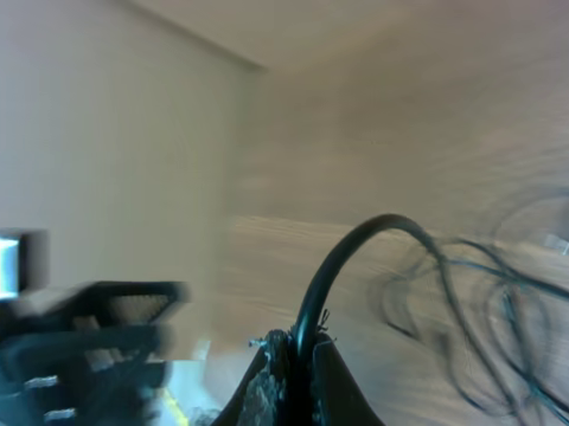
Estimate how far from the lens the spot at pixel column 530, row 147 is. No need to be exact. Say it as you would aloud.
Thirty-nine centimetres

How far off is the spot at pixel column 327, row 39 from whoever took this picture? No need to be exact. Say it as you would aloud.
Seventy-seven centimetres

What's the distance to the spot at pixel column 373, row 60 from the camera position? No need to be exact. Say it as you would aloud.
Sixty-three centimetres

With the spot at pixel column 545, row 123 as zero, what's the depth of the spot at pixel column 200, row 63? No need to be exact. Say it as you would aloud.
Fifty-eight centimetres

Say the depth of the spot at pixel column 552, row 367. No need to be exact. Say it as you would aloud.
Thirty-four centimetres

